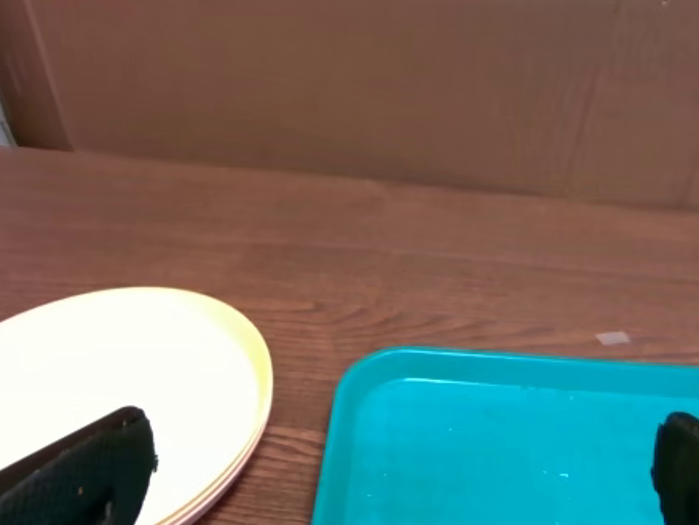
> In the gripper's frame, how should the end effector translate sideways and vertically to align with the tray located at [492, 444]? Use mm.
It's 51 mm right and 158 mm down in the gripper's frame.
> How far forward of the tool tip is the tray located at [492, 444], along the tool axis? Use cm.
Something like 14.8 cm.
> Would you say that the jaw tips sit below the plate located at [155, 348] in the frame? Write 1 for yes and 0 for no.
1.
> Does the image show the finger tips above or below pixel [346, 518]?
In the image, the finger tips are above pixel [346, 518].
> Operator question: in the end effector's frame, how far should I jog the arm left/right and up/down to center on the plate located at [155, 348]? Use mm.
It's 160 mm left and 129 mm down.
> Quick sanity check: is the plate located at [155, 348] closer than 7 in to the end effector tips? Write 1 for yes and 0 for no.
0
